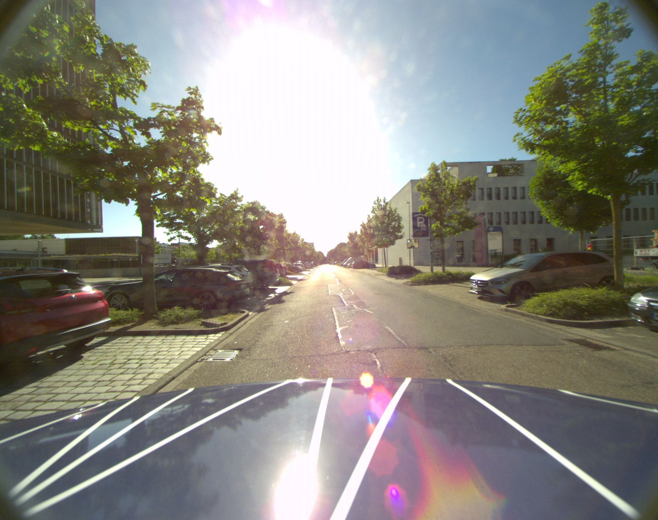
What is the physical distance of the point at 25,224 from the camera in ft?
57.3

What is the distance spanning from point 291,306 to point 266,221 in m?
7.34

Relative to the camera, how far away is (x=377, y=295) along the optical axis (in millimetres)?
10398

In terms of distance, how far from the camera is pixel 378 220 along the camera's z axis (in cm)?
2721

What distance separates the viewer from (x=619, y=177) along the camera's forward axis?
5.23 metres

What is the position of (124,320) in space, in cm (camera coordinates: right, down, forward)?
(-539, 151, 604)

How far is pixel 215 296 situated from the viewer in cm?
766

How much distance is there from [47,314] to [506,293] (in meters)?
10.6

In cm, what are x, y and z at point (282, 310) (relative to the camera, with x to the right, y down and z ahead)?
(-170, 172, 824)

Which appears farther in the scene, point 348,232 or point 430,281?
point 348,232

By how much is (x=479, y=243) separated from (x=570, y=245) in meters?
24.3

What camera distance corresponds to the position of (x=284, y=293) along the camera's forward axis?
41.5 ft

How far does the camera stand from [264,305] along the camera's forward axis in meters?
9.40

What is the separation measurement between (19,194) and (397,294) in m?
27.2

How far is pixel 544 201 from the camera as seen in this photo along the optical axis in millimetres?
11698

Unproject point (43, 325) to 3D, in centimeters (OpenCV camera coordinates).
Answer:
(-425, 93, 342)

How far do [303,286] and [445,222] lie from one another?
10005mm

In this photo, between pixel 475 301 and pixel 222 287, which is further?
pixel 475 301

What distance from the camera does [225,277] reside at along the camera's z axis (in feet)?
27.0

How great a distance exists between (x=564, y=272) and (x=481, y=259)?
2816 cm

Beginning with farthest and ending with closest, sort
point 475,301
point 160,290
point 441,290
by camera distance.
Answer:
1. point 441,290
2. point 475,301
3. point 160,290

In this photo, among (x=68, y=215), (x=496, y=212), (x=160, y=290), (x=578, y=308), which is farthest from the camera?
(x=496, y=212)

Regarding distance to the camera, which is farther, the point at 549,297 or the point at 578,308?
the point at 549,297
